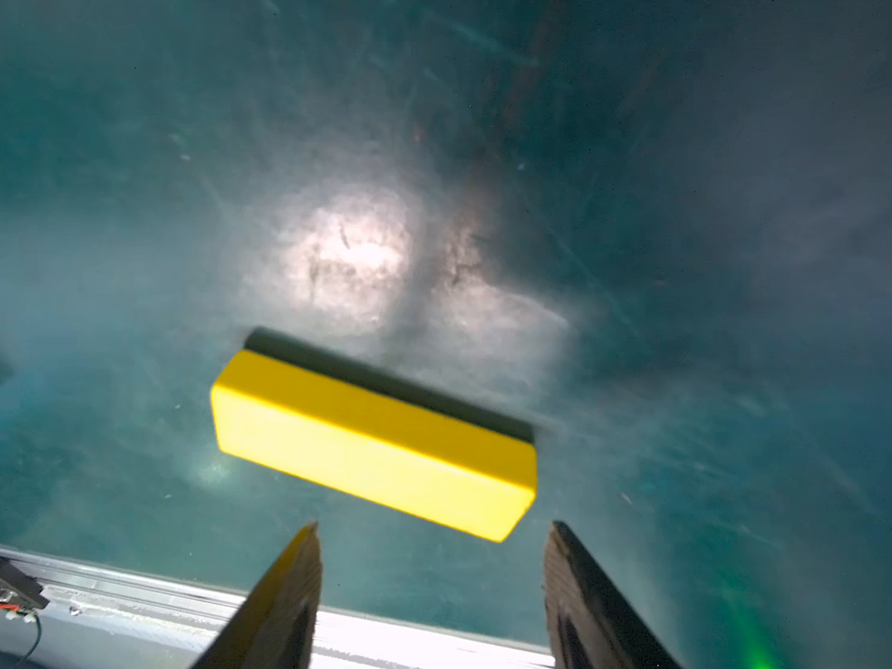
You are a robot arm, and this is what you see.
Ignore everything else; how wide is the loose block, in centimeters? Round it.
3 centimetres
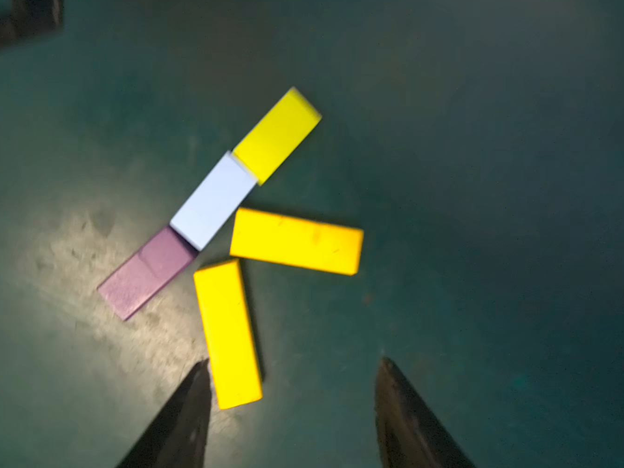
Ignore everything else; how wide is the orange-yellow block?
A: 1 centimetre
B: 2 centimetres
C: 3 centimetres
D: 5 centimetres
C
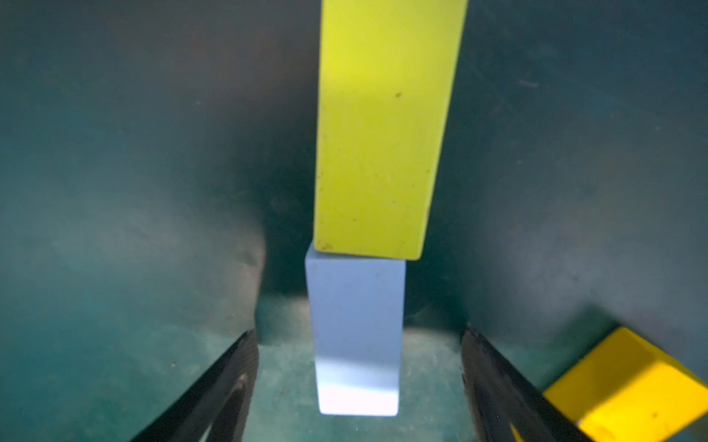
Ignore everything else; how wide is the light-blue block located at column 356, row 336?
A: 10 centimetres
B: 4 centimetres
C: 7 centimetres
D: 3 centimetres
D
